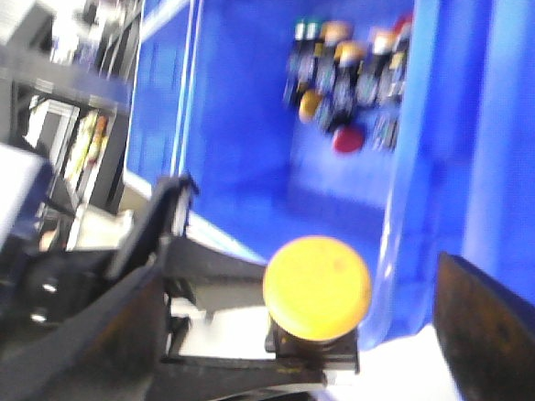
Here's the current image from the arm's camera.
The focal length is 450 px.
Quick sanity check: is the yellow button near [316, 286] closer than 0.6 inches to the end effector tips? (yes/no)
=> no
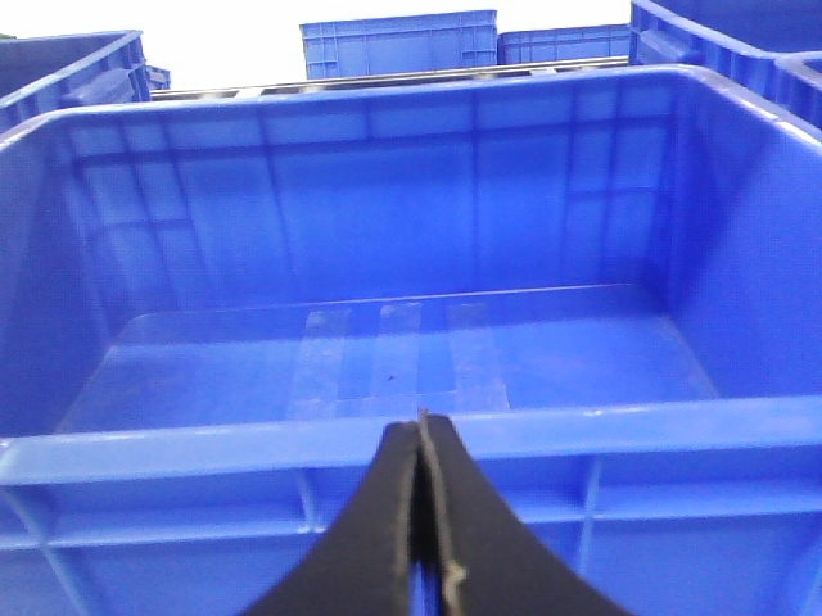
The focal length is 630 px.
Quick sanity check: is the blue crate near [567, 263] closer than 30 inches to the end effector tips? (yes/no)
=> yes
